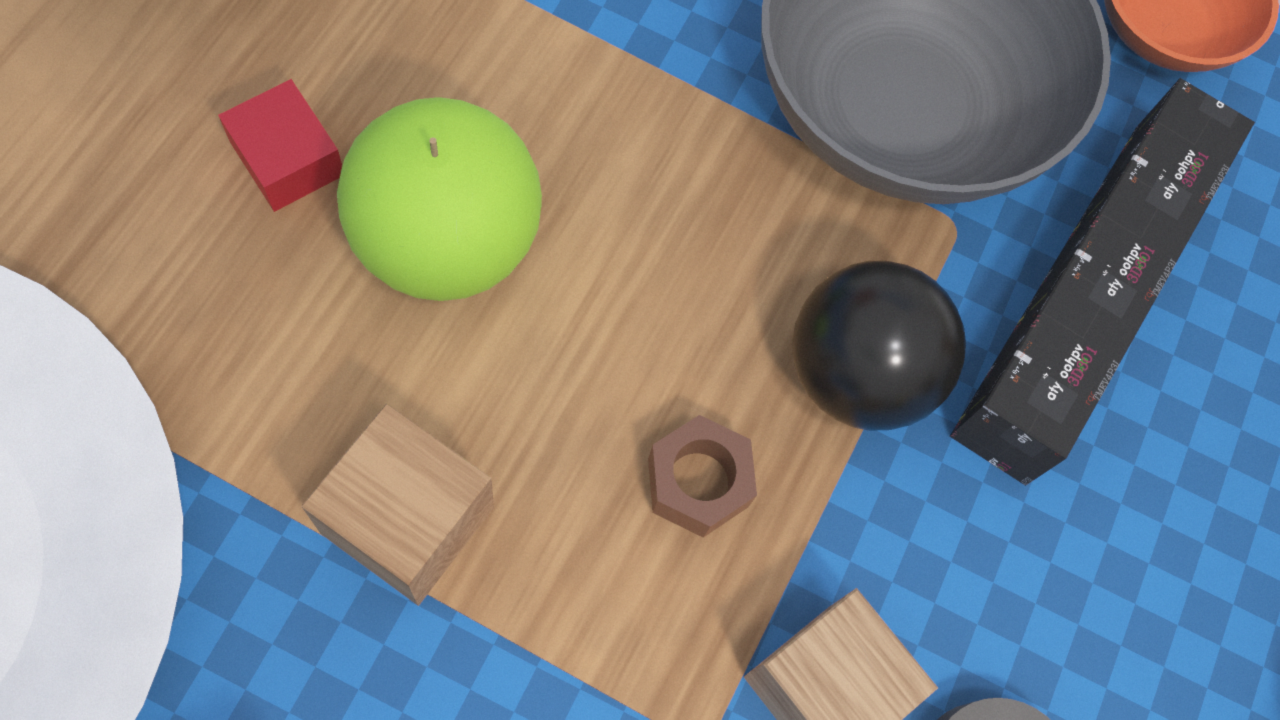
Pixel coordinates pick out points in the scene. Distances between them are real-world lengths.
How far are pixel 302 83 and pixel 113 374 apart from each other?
0.154 m

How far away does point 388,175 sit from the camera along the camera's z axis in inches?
18.28

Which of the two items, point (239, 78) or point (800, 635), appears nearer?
point (800, 635)

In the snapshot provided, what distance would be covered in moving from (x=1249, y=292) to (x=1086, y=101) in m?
0.117

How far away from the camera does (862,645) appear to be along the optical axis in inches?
17.66

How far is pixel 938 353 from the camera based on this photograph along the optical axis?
469 mm

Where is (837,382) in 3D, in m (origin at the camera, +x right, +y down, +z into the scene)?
(0.074, 0.008, 0.475)

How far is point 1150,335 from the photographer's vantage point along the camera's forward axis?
0.549 metres

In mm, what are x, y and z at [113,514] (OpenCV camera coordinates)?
(-195, 57, 472)

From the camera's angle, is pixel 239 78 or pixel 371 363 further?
pixel 239 78

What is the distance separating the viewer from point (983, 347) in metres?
0.540

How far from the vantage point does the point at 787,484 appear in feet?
1.674

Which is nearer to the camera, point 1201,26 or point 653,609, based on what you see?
point 653,609

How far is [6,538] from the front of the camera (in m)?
0.475

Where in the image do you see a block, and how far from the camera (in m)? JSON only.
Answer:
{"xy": [842, 669], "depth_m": 0.445}

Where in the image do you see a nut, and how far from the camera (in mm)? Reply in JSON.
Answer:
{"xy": [715, 447], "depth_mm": 499}

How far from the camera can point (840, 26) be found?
57.8 centimetres

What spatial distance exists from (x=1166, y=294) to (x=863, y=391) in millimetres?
176

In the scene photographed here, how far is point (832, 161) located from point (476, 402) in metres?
0.173
